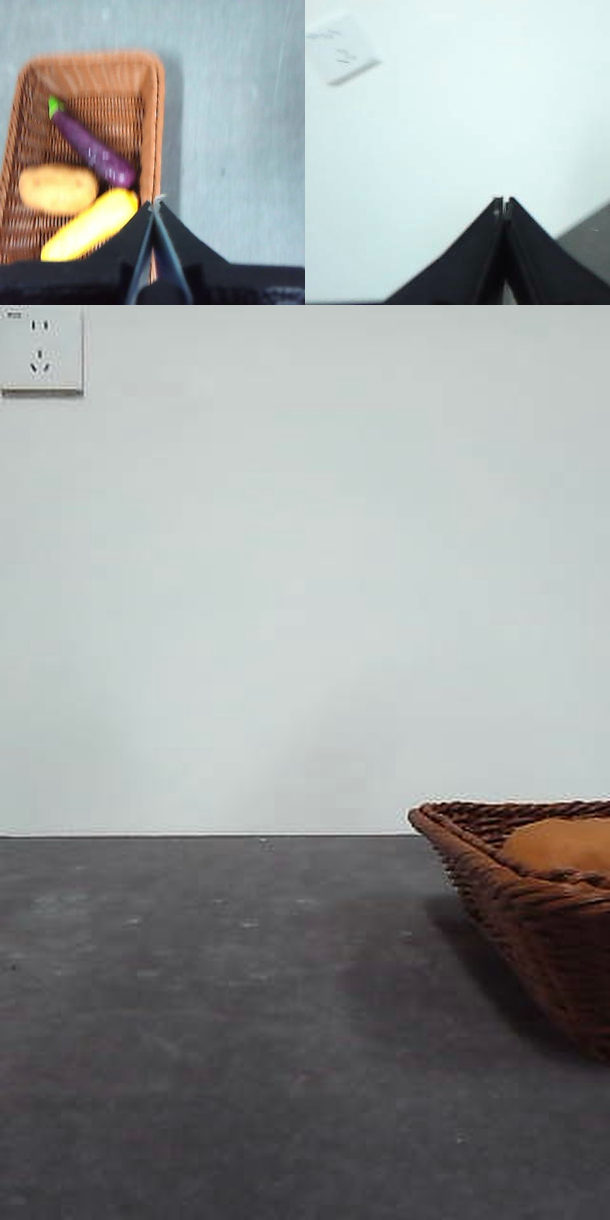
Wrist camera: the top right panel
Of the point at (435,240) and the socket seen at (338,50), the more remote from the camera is the point at (435,240).
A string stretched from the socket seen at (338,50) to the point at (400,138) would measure 18 centimeters.
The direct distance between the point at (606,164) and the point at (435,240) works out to 38 centimeters.
